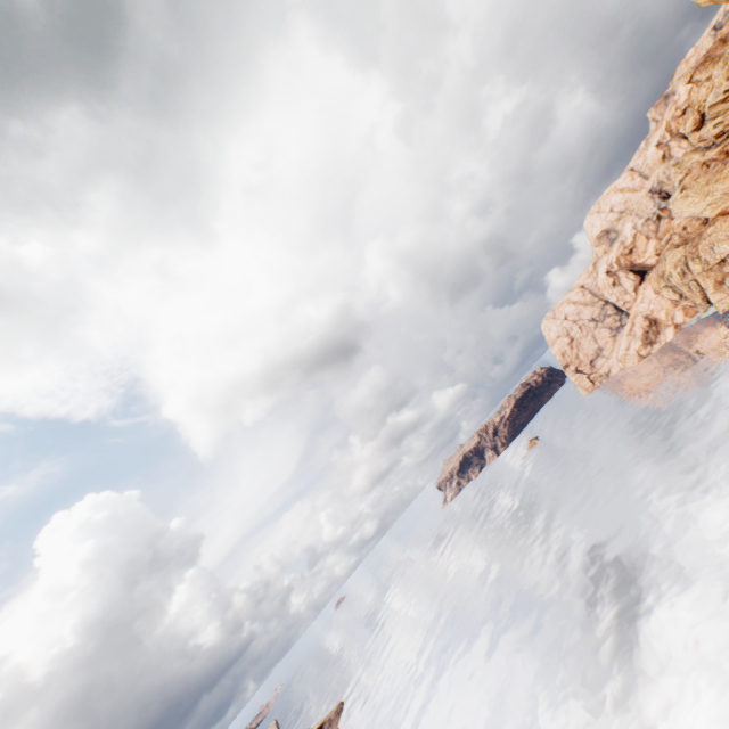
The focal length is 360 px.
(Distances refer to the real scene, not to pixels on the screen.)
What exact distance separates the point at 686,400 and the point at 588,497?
2457 cm

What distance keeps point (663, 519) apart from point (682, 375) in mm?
40911

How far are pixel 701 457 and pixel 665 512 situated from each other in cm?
967

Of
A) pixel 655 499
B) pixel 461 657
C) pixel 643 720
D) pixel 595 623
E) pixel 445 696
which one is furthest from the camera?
pixel 461 657

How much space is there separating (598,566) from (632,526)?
7.51 metres

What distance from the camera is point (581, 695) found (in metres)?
38.7

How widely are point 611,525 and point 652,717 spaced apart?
97.5ft

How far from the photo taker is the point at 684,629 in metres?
34.5

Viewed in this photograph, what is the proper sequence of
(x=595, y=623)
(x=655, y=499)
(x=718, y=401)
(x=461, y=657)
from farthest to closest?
(x=461, y=657), (x=718, y=401), (x=655, y=499), (x=595, y=623)

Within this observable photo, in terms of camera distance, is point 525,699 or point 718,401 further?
point 718,401

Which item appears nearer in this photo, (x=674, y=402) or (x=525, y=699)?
(x=525, y=699)

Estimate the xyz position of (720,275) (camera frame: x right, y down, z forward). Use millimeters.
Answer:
(78064, -19610, 79938)

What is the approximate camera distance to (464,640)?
230 ft

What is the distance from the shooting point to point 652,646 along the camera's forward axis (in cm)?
3591

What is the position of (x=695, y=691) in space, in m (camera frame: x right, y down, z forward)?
(26.99, 26.71, 29.73)

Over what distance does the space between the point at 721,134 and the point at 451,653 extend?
111221mm

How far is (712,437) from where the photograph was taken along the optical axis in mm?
51594

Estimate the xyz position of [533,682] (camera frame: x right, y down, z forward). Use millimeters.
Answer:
(21376, 40233, 46062)

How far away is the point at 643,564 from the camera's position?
45.0 metres

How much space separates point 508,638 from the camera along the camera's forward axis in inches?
2285

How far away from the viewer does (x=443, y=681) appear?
65438 millimetres

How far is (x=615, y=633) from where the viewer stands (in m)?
40.8

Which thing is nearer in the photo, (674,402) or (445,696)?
(445,696)
